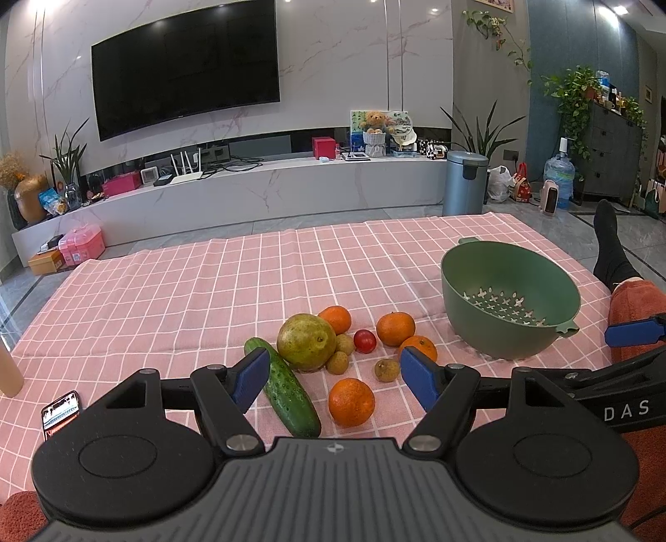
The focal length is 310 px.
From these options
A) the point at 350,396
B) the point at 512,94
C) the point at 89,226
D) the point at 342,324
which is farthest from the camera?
the point at 512,94

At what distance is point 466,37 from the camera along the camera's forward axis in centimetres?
154.0

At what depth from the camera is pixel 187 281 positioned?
0.51 metres

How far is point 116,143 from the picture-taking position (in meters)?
1.52

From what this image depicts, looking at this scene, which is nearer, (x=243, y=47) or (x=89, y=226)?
(x=243, y=47)

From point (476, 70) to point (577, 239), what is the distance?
1.35 meters

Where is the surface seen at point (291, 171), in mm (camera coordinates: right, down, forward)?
(-242, -590, 1649)

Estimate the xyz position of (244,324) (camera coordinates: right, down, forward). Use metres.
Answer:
(-0.122, 0.063, 0.409)

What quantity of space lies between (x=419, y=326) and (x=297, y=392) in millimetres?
190

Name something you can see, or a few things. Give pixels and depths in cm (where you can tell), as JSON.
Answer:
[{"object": "pink checked cloth", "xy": [208, 300], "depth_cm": 45.8}, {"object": "empty green colander", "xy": [510, 300], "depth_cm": 42.1}, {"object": "phone", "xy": [60, 412]}, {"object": "large green pear", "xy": [306, 342], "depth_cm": 30.5}, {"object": "small red fruit", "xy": [365, 340], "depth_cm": 35.2}, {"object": "cucumber", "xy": [287, 392], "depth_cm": 27.4}]

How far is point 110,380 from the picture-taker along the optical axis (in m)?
0.31

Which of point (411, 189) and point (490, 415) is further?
point (411, 189)

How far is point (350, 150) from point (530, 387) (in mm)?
1971

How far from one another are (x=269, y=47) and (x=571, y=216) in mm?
2360

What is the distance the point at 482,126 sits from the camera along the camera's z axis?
192.0cm

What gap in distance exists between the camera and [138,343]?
369mm

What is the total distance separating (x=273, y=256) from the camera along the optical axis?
56.6 cm

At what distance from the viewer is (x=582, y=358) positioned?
1.009 feet
